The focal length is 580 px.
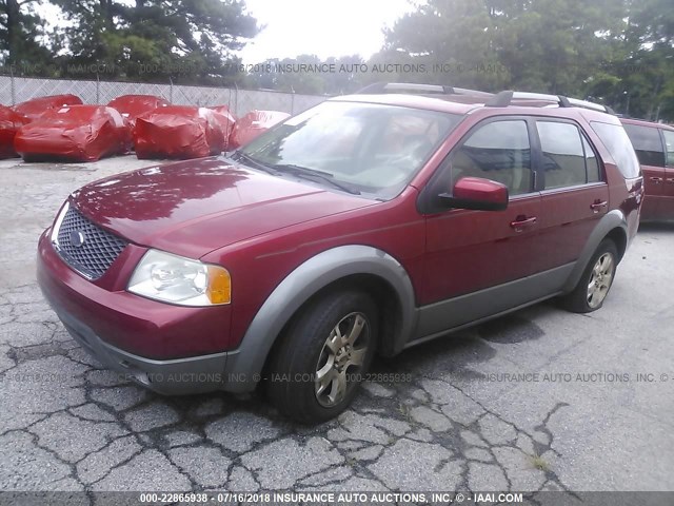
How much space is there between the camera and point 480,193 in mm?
3045

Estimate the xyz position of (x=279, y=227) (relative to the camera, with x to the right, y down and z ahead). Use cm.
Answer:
(-26, -12, 265)

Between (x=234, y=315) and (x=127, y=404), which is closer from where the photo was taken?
(x=234, y=315)

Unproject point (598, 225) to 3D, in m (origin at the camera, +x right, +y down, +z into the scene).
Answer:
(2.07, -0.22, 4.59)

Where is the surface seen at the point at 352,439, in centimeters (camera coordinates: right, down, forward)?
(8, 92, 287)

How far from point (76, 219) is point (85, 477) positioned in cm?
129

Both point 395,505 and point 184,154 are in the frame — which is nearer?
point 395,505

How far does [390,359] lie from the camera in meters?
3.74

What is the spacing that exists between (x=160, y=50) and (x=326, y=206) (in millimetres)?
26799

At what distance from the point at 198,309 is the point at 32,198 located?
20.7ft

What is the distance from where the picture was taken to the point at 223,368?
255 cm

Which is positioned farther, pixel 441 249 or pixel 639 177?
pixel 639 177

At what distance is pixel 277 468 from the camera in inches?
102

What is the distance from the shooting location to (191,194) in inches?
118

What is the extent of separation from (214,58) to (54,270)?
96.0ft

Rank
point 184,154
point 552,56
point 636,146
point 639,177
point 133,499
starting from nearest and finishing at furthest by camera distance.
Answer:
1. point 133,499
2. point 639,177
3. point 636,146
4. point 184,154
5. point 552,56

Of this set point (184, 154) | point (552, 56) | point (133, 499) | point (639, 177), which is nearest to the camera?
point (133, 499)

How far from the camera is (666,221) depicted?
29.8 ft

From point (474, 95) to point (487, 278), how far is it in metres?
1.58

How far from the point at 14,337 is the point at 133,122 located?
10393 mm

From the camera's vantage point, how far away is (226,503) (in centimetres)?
235

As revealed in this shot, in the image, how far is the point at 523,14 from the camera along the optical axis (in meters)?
27.2

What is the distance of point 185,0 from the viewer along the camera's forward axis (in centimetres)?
2769
